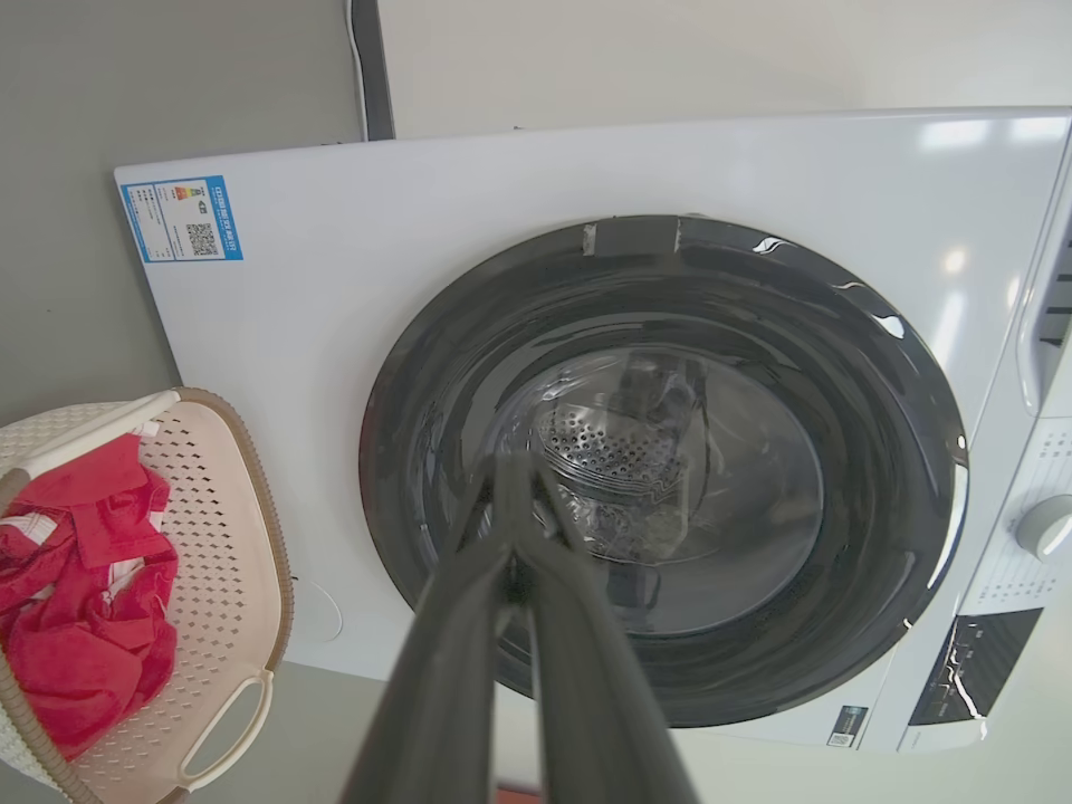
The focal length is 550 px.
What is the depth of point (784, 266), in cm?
35.1
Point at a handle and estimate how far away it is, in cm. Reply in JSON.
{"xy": [249, 733], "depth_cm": 46.7}
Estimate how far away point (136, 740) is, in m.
0.440
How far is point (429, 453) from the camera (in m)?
0.484
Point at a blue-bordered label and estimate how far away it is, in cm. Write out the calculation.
Pixel: (180, 210)
Edges: (177, 180), (185, 260)
Size in pixels = √((185 - 177)² + (260 - 180)²) = 80 px
Actual size ≈ 6.4 cm
Distance = focal length × actual size / size in pixels = 550 × 6.4 / 80 = 44.0 cm
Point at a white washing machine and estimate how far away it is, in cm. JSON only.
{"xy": [815, 325], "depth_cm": 36.4}
